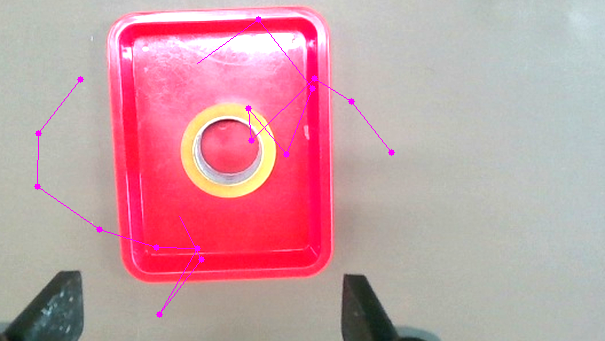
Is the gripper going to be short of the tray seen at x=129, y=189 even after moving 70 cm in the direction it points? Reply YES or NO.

NO

